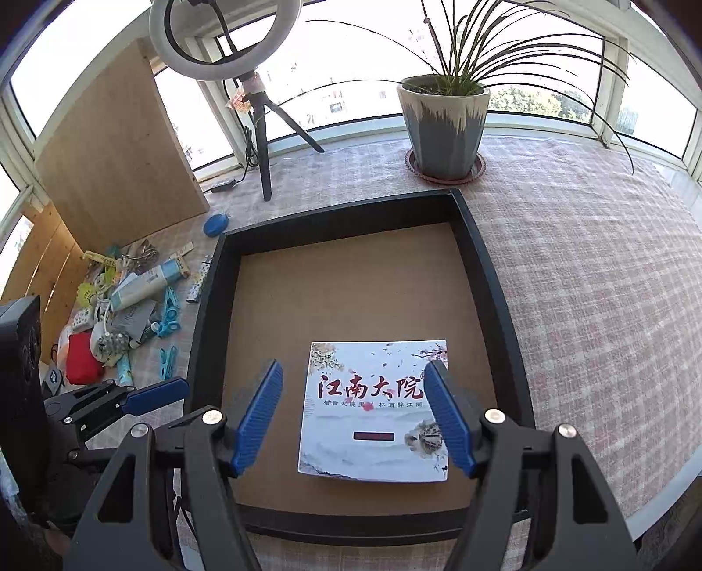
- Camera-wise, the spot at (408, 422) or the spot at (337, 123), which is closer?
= spot at (408, 422)
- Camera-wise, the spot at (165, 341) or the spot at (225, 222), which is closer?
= spot at (165, 341)
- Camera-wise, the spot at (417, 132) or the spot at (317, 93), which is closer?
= spot at (417, 132)
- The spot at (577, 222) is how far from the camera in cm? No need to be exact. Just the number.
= 29
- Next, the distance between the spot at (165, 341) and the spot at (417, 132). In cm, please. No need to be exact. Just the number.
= 47
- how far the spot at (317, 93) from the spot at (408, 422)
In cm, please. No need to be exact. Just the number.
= 56
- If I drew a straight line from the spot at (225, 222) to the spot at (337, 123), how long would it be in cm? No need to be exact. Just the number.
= 31
